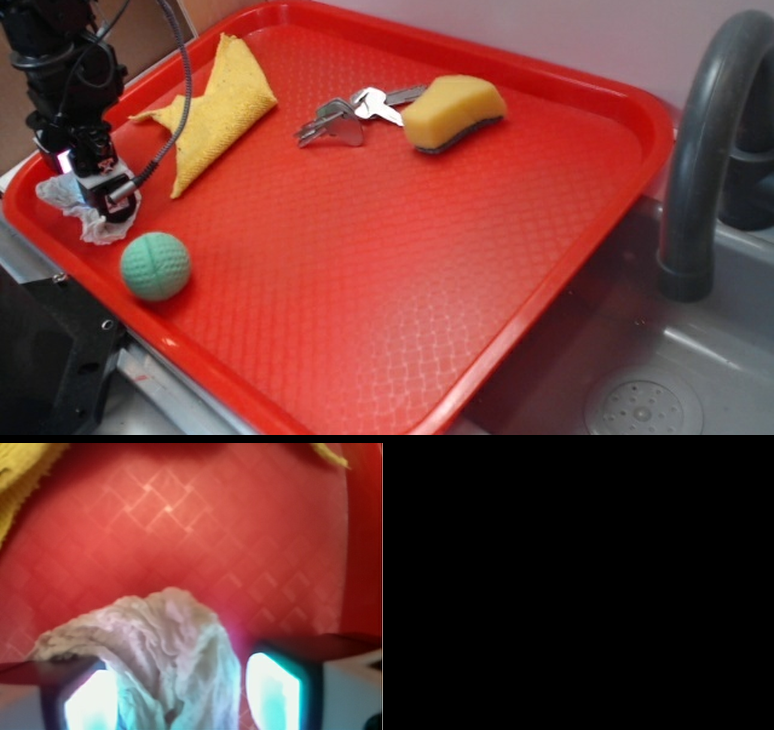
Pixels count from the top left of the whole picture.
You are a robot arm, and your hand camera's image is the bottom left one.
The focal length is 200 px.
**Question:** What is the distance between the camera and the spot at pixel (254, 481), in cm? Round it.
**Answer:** 5

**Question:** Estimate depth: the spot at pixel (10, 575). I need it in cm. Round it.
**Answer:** 5

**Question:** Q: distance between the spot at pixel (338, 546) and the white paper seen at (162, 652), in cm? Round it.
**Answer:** 7

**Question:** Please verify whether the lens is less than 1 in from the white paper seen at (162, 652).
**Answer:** Nope.

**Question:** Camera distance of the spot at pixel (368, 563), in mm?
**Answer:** 55

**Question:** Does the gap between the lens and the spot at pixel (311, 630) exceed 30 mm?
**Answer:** Yep.

